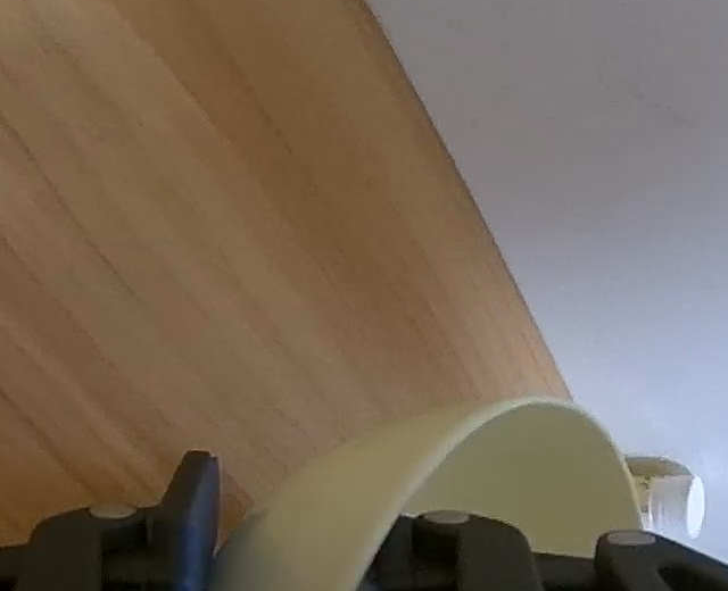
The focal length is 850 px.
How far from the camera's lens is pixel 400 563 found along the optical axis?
108mm

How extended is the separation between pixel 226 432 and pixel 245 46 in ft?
0.589

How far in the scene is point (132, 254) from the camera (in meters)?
0.326

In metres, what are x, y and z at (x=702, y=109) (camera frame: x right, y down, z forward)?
(0.176, -0.093, 0.403)

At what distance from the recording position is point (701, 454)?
1.833 feet

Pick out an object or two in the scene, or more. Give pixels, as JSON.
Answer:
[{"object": "pale bowl", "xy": [526, 474]}]

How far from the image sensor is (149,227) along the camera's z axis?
13.15 inches

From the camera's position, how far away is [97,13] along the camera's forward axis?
0.314 m

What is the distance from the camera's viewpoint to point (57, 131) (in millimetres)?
298

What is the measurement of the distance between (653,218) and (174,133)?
0.270m

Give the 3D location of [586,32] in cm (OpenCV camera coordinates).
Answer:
(11.4, -13.1, 40.2)

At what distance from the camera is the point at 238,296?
374 mm

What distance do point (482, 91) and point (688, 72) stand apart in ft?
0.374

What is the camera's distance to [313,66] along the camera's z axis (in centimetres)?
42.4
